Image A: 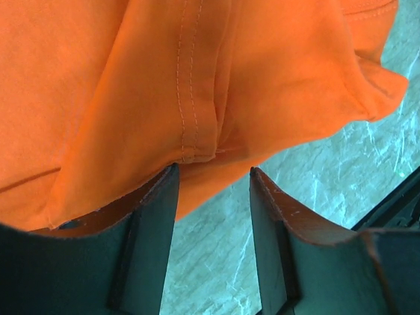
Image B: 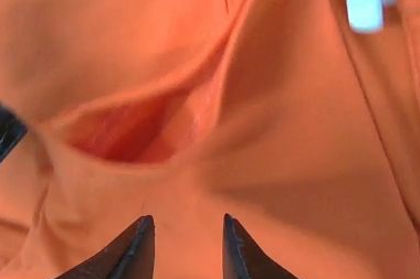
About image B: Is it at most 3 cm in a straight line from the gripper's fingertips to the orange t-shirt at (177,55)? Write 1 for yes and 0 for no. 0
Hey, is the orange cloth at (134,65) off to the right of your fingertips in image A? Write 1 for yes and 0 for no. 0
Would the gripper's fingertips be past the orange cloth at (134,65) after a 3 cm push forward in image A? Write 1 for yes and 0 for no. 1
